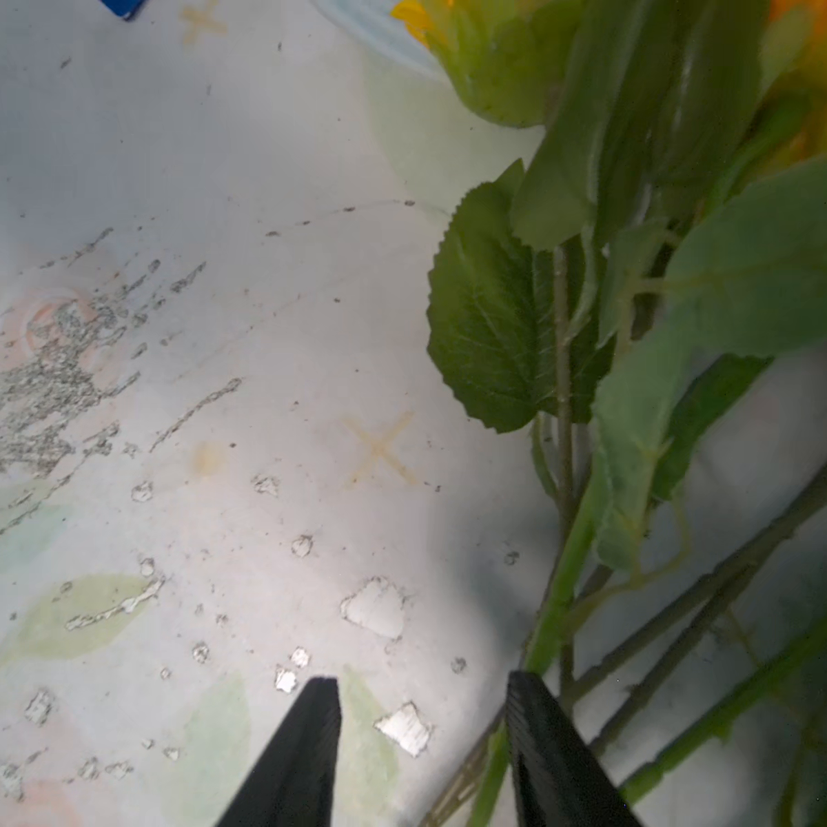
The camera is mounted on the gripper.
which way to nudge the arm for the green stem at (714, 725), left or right right
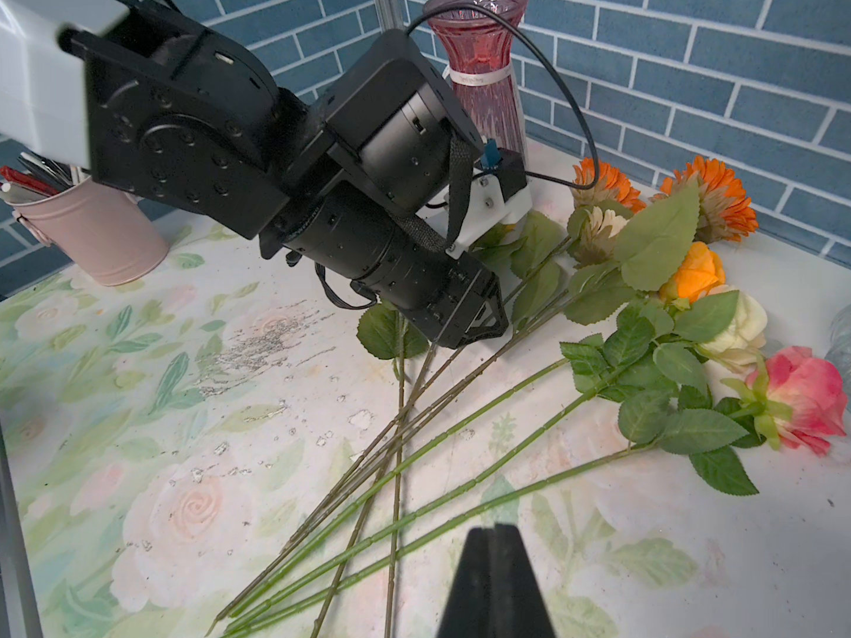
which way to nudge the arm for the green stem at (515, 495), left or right right
